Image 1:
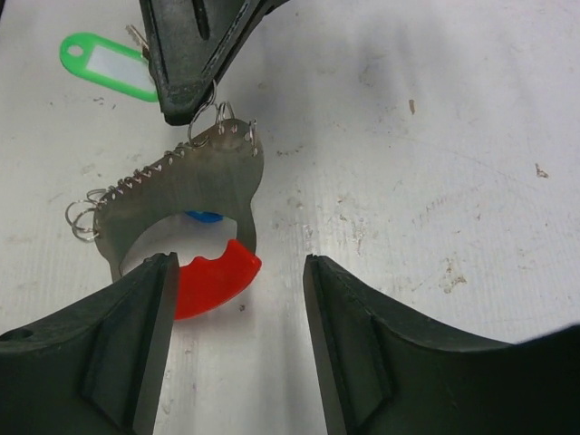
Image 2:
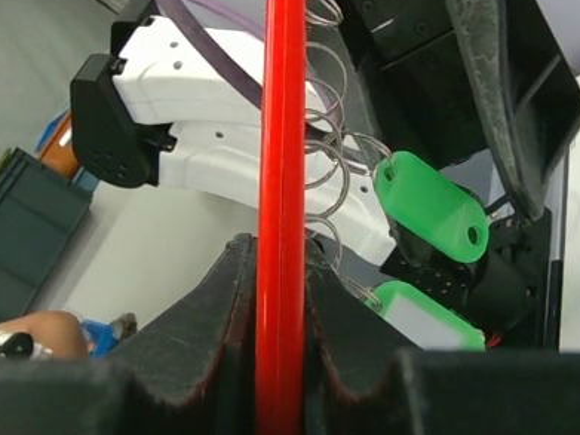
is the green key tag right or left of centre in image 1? Left.
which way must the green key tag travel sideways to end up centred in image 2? Left.
